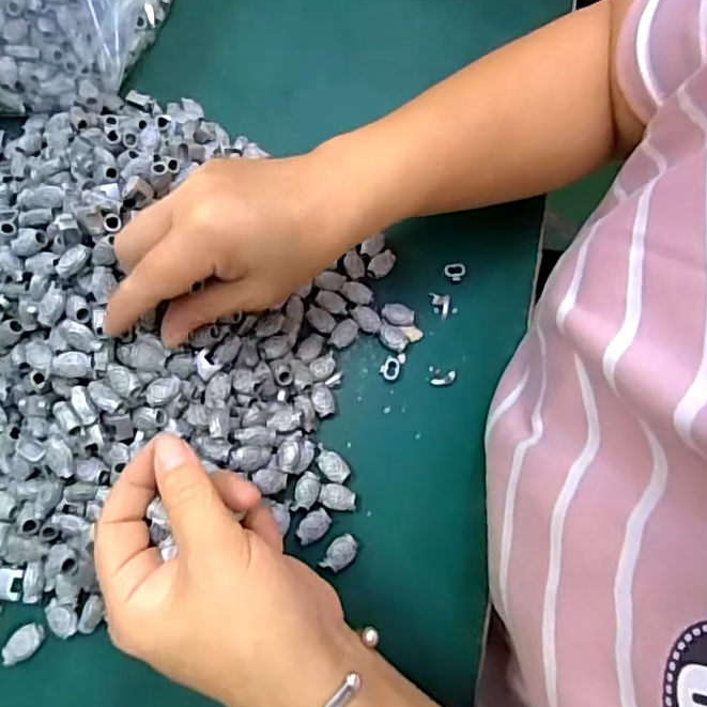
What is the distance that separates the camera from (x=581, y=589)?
22.5 cm

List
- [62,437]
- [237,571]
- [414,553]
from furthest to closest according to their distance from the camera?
[414,553] > [62,437] > [237,571]

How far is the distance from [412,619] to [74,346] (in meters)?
0.218

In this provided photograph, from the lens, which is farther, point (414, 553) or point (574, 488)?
point (414, 553)

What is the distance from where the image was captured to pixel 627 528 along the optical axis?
0.222 m

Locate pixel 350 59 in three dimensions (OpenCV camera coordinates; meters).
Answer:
(-0.005, -0.232, 0.455)

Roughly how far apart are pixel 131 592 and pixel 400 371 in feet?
0.621

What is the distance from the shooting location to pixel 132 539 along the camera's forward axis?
0.245m

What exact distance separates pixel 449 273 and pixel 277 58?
22.2 cm

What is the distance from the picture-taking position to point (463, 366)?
1.221 feet

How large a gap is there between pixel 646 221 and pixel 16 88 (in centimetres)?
38.0

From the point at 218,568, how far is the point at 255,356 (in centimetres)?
13.5

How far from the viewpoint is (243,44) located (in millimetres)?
435

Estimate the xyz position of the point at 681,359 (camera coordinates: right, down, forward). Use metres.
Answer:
(0.113, 0.000, 0.229)

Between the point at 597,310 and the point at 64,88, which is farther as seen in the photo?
the point at 64,88

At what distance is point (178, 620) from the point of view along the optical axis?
0.734 ft

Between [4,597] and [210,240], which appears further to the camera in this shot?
[4,597]

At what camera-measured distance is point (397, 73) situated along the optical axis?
0.462m

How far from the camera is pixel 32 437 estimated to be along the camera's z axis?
0.298 m

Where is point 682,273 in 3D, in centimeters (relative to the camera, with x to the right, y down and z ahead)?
(11.9, -3.2, 23.7)

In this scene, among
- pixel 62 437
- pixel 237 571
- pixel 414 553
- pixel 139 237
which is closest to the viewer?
pixel 237 571

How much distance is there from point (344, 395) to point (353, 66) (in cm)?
26.7

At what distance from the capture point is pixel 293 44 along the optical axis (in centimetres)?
44.6
